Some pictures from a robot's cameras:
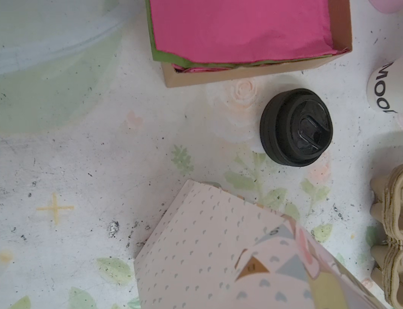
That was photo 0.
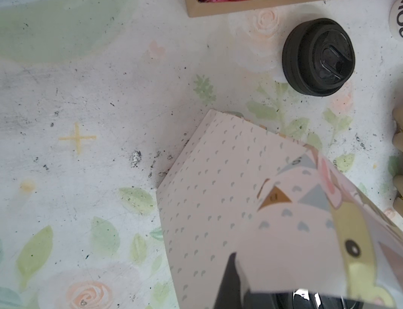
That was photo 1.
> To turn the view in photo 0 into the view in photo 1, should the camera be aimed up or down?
Down
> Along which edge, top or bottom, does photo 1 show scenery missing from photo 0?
Bottom
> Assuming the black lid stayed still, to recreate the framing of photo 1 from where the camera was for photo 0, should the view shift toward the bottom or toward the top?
Toward the bottom
